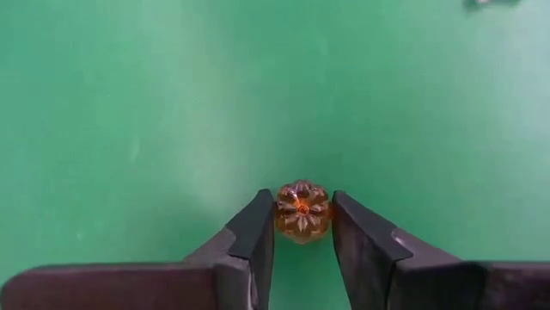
side offset the small orange pumpkin trinket at column 302, row 211 ... Left: 1 mm
